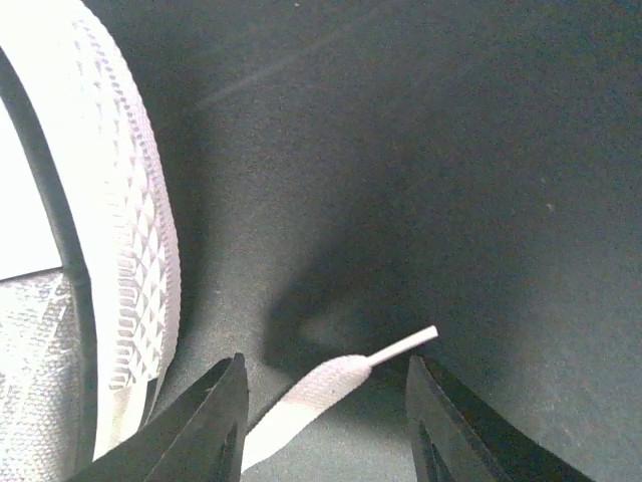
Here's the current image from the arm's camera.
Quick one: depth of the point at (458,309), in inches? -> 3.7 inches from the camera.
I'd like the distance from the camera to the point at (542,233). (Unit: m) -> Roughly 0.087 meters from the viewpoint.
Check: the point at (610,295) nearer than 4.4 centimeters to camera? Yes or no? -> No.
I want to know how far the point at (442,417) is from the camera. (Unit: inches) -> 2.7 inches.
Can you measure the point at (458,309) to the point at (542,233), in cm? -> Around 2.5 centimeters, point to point.
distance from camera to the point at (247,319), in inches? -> 4.2 inches or so.
